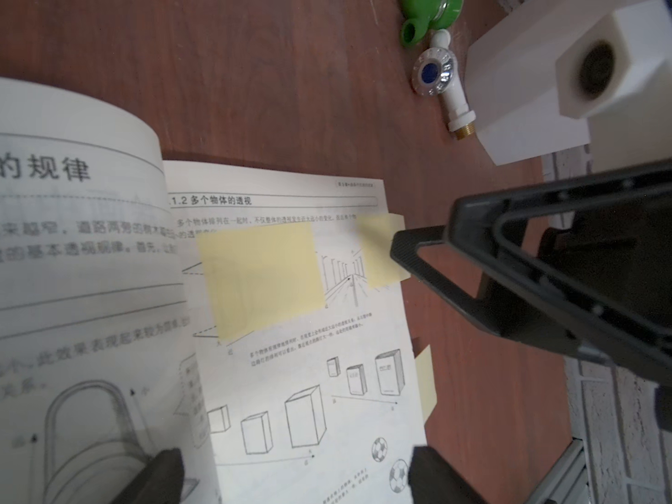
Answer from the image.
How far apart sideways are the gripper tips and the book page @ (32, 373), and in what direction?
Left by 76 mm

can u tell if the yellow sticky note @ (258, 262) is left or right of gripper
Left

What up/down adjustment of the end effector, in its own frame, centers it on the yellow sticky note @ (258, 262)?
Up by 18 mm

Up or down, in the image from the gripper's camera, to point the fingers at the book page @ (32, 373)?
Up

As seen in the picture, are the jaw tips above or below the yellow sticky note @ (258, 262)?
Below

